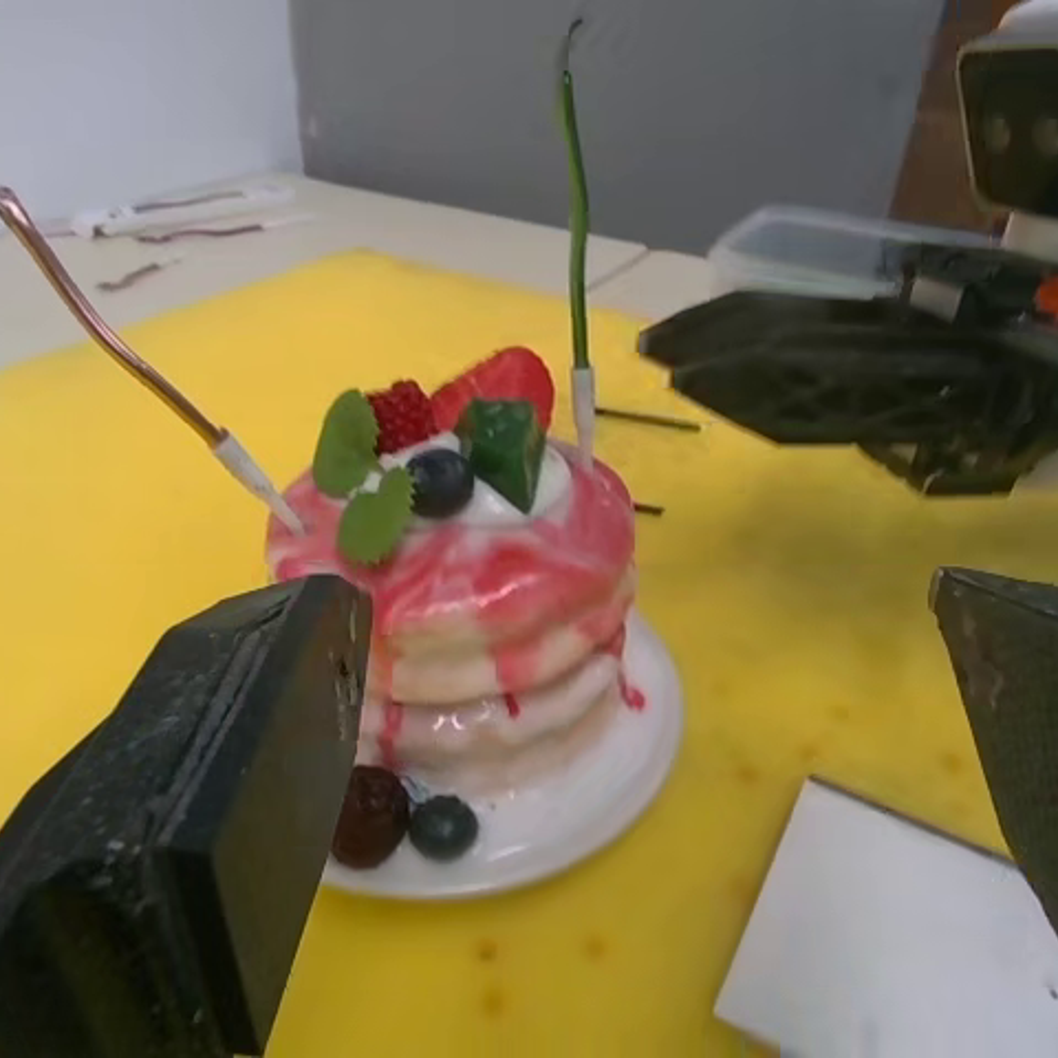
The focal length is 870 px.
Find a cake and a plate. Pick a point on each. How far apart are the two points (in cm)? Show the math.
Cake: pixel (483, 534), depth ≈ 16.9 cm
Plate: pixel (541, 827), depth ≈ 18.0 cm
Difference in the image plane ≈ 6.2 cm
Depth difference = 18.0 − 16.9 = 1.1 cm
Total distance = √(difference in the image plane² + depth difference²) = √(6.2² + 1.1²) = 6.3 cm
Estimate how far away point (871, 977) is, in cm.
17.0
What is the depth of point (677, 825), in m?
0.196
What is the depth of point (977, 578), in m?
0.094
